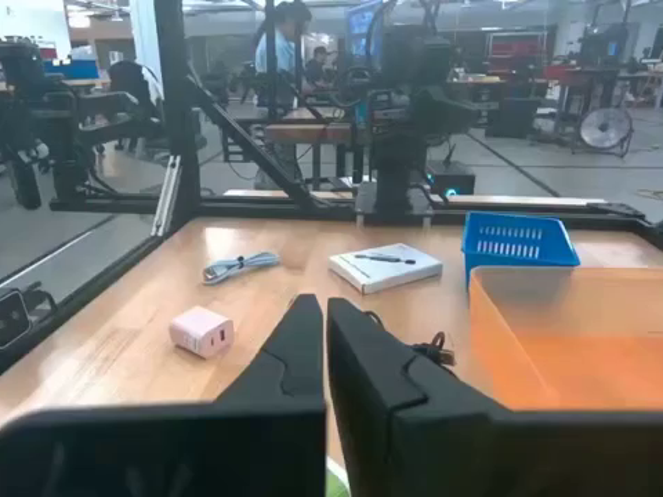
Input: Where does the orange bin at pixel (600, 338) sit laterally compared with the fingertips? Answer in centimetres.
Output: 28 to the right
Input: Advance the TCP 20 cm along its approach direction: would it remain short of the orange bin?
Output: yes
